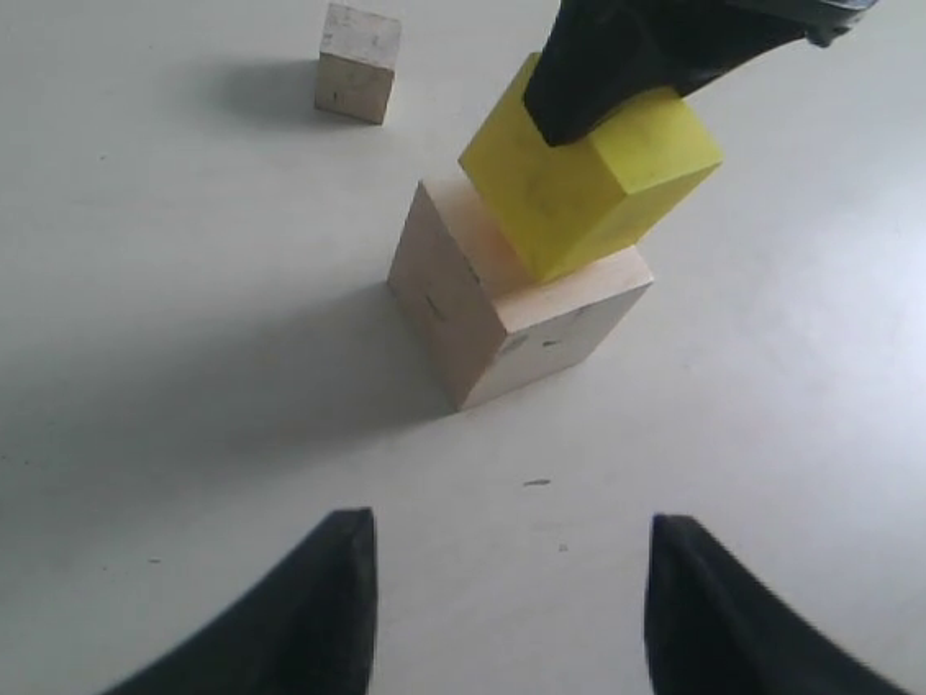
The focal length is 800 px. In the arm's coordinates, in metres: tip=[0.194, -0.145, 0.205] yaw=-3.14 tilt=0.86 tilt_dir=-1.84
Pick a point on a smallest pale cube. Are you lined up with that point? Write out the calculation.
Smallest pale cube: pixel (361, 59)
Spot straight below the gripper: (338, 688)
Offset right in the image ≈ -0.021 m (as if seen from straight overhead; perspective puts the point's pixel right of the landing spot)
Offset up in the image ≈ 0.295 m
Image right, in the arm's axes = (cos(yaw), sin(yaw)) = (cos(-3.14), sin(-3.14)) = (-1.000, -0.002)
Image up, in the arm's axes = (-sin(yaw), cos(yaw)) = (0.002, -1.000)
Move = offset right × image right + offset up × image up = -0.021 × (-1.000, -0.002) + 0.295 × (0.002, -1.000) = (0.022, -0.295) m
New position = tip + move = (0.194, -0.145) + (0.022, -0.295) = (0.216, -0.440) m
Distance to move = √(0.022² + (-0.295)²) = 0.296 m
Lined up (within 0.02 m)? 0.296 ≥ 0.02, so no
